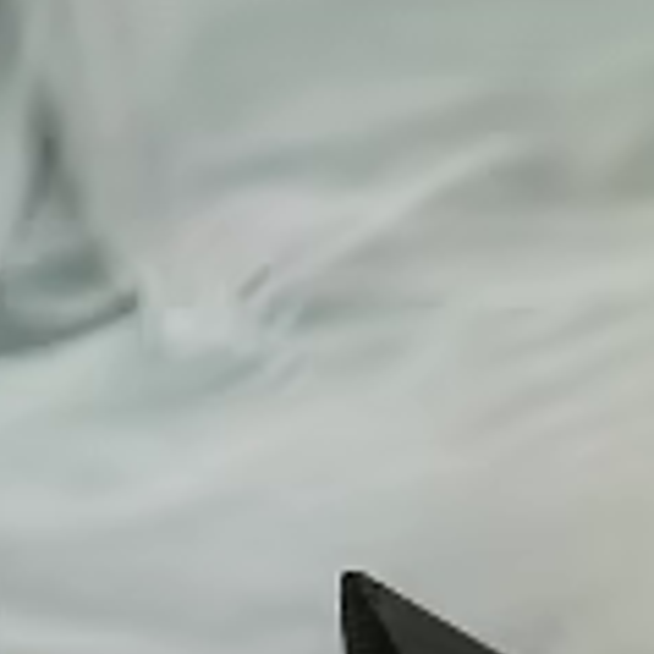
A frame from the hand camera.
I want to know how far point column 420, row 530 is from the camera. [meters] Around 0.290 meters
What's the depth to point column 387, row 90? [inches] Around 8.0 inches
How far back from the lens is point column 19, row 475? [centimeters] Around 23.2 centimeters
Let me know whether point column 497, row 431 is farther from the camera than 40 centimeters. No
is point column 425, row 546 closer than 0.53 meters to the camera Yes
